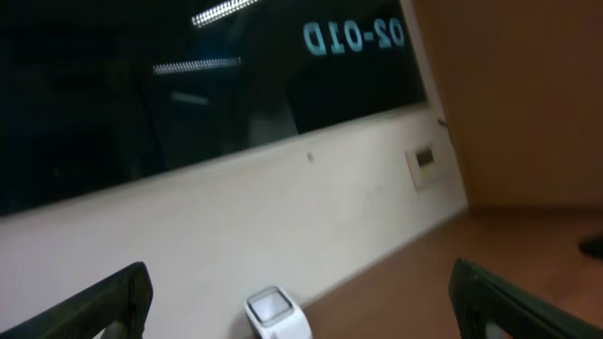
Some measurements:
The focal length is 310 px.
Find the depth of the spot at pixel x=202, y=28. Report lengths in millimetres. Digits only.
696

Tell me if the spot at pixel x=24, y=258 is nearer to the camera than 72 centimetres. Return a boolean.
True

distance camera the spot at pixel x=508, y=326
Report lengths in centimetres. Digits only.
6.7

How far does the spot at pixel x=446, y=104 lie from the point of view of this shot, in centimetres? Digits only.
107.6

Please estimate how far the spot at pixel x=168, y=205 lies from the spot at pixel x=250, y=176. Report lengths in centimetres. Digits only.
18.4

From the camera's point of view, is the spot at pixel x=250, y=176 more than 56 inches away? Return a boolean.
False

